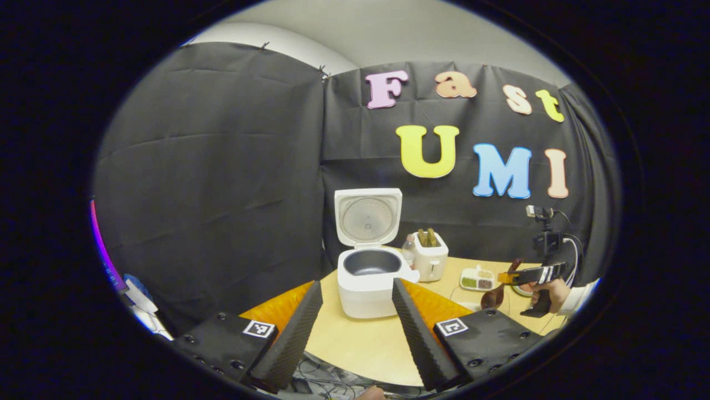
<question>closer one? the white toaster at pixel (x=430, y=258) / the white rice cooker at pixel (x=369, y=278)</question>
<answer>The white rice cooker</answer>
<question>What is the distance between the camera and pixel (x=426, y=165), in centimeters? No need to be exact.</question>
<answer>Roughly 90 centimeters</answer>
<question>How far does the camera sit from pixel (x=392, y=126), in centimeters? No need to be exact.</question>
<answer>Roughly 96 centimeters</answer>
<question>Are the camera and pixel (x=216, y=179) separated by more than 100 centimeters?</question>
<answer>No</answer>
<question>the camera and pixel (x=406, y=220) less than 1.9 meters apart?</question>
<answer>Yes</answer>
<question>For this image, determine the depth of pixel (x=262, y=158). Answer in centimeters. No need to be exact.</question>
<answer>Roughly 81 centimeters</answer>
